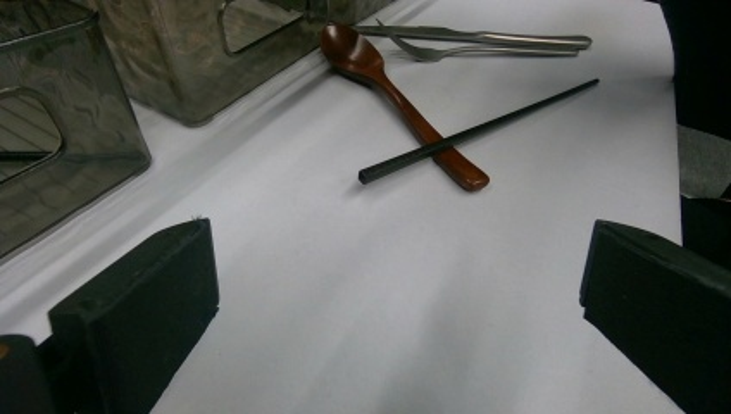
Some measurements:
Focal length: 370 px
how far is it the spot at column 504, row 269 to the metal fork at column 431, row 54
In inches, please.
Around 7.9 in, point to point.
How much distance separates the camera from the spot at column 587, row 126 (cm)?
Roughly 25.7 cm.
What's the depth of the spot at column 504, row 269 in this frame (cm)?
The spot at column 504, row 269 sits about 17.3 cm away.
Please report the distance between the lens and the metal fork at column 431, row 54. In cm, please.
The camera is 30.4 cm from the metal fork at column 431, row 54.
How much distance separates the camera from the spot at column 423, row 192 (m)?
Around 0.202 m.
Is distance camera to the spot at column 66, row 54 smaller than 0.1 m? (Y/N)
N
